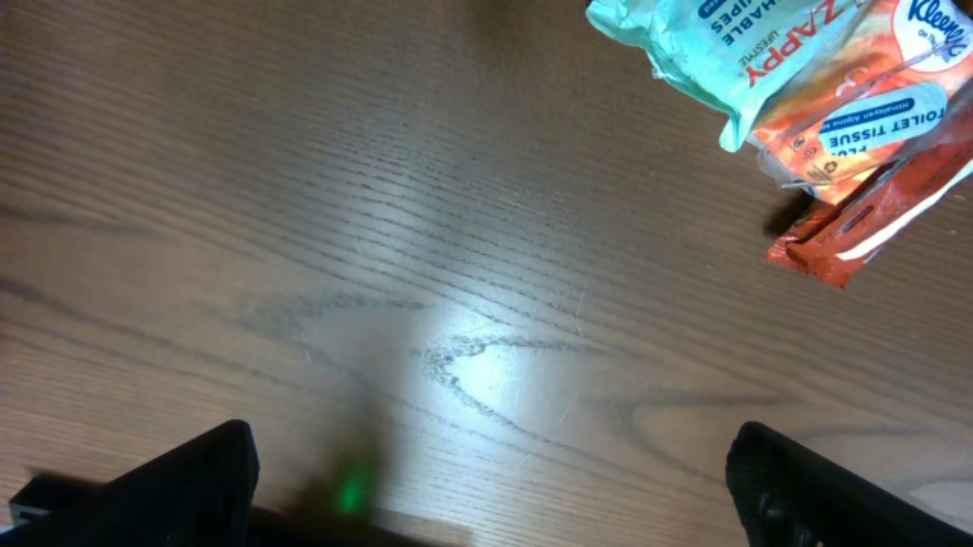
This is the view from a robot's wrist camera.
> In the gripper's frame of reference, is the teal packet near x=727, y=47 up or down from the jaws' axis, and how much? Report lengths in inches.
You'd move 2.7 inches up.
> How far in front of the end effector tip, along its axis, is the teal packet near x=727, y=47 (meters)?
The teal packet near x=727, y=47 is 0.119 meters ahead.
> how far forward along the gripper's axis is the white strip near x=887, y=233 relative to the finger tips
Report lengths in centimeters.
Something like 13.1 centimeters.
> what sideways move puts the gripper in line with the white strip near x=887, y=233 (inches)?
6.9 inches right or so.
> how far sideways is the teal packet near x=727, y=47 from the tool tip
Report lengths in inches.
My estimate is 3.3 inches right.
